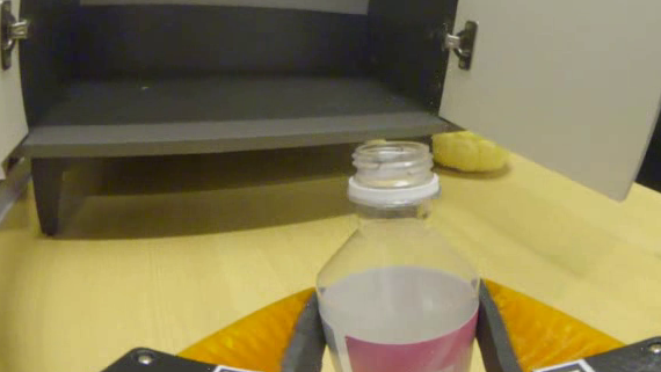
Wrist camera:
How far off is point (636, 310) from whoever took this picture? 27.2 cm
Is distance camera to the open cabinet at (224, 28) smaller than 81 cm? Write 1 for yes and 0 for no. 1
distance from camera to the wooden counter at (131, 271)? 32.0 cm
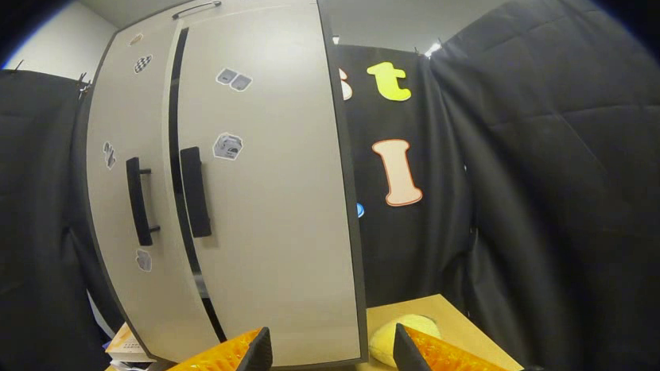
How far off is the tall pale-grey two-door cabinet at (227, 171) from whoever took this picture? 33.8 cm
Is distance camera to point (336, 322) smaller than 30 cm? Write 1 for yes and 0 for no. 0
distance from camera to point (278, 359)? 36.1 cm
